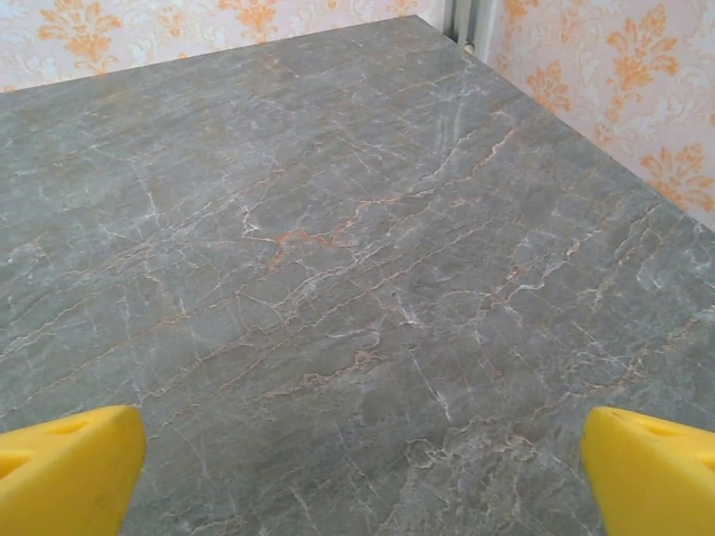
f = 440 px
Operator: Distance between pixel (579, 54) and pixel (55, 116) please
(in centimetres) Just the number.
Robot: 40.7
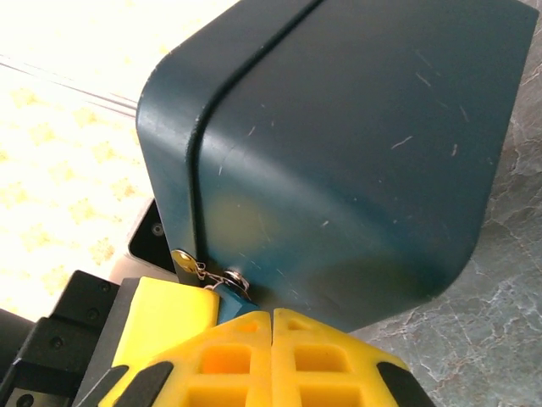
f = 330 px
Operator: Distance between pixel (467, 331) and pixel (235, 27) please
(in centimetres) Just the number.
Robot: 16.4
